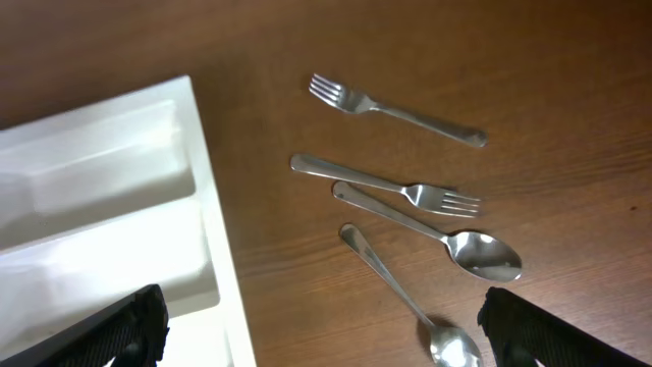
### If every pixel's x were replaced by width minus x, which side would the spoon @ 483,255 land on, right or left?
left

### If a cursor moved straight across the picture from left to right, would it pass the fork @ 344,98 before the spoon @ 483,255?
yes

